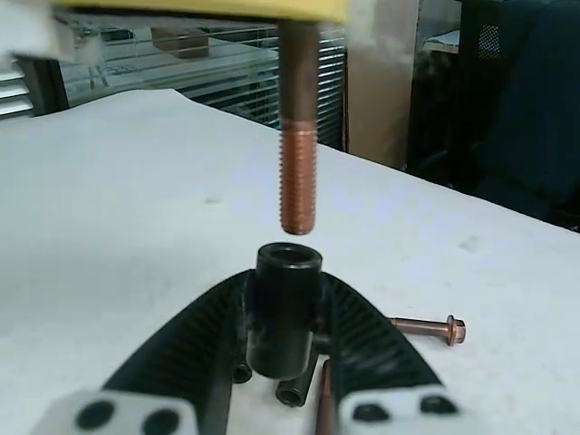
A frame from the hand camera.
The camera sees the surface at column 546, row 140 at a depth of 34.8 cm.
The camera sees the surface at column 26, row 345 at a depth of 24.4 cm.
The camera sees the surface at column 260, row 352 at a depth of 12.5 cm.
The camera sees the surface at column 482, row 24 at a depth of 39.7 cm.
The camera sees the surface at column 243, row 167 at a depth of 42.1 cm.
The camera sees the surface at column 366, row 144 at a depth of 94.6 cm.
